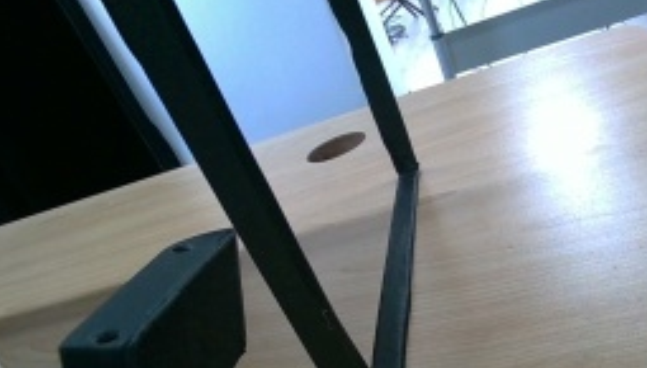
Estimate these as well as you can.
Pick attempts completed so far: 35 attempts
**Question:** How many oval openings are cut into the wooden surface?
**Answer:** There is one oval opening in the wooden surface.

**Question:** Quick one: depth of the surface at (518, 346)? Measure in m.
**Answer:** The surface at (518, 346) appears at a camera distance of 0.174 meters.

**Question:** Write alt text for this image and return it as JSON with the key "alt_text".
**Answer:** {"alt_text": "Tilted close-up of dark bars and a dark block in front of a light wooden surface"}

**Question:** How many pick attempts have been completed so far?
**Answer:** So far, 35 pick attempts have been completed.

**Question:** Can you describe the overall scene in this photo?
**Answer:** The photo shows a tilted view of a light wood-grain surface with dark bars and a dark block in the foreground. Bright light reflects off the right side of the surface, and a pale blue area and a large black shape are visible behind it.

**Question:** The surface at (549, 34) — depth? Measure in m.
**Answer:** Looking through the camera, the surface at (549, 34) is about 1.691 meters away.

**Question:** How much further from the lens than the black stand leg at (249, 201) is the surface at (480, 105)? Measure in m.
**Answer:** Compared with the black stand leg at (249, 201), the surface at (480, 105) is farther from the lens by 0.263 meters.

**Question:** Determine the distance from the black stand leg at (249, 201) to the surface at (427, 328). Measure in m.
**Answer:** Between the black stand leg at (249, 201) and the surface at (427, 328), the distance is 0.103 meters.

